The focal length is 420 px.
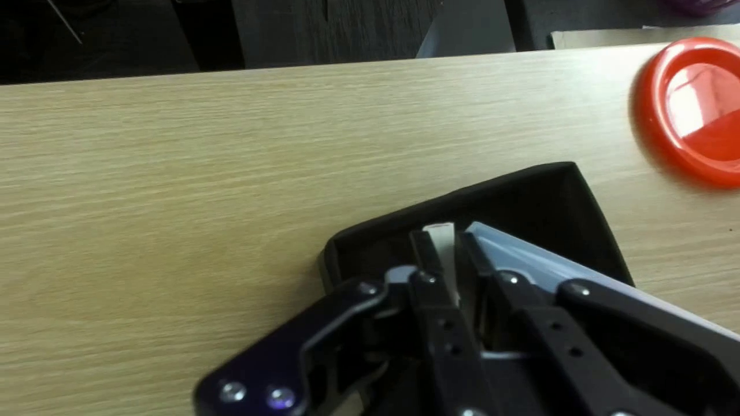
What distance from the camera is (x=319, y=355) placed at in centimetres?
9.6

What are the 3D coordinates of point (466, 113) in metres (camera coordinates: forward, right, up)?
(0.330, 0.075, 0.075)

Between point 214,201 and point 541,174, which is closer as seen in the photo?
point 541,174

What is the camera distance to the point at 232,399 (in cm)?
8.1

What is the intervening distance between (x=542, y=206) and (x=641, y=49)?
20.6 cm

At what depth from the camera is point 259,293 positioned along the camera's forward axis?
0.278 meters

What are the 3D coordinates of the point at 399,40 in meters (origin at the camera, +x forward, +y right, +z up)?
(1.182, 0.084, 0.473)

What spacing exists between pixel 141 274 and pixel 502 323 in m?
0.236

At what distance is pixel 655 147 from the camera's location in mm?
351

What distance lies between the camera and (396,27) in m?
1.190

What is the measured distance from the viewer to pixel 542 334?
0.309 feet

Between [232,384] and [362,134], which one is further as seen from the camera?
[362,134]

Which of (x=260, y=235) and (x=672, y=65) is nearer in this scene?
(x=260, y=235)

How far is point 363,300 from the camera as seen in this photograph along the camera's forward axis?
11.5 centimetres

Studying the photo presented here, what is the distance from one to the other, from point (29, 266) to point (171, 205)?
0.088m

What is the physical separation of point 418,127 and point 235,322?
0.619 ft

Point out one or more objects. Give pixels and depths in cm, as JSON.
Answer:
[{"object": "bottle", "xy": [535, 260], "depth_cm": 23.0}, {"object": "book", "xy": [445, 245], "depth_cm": 17.1}]

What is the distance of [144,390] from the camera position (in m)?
0.257
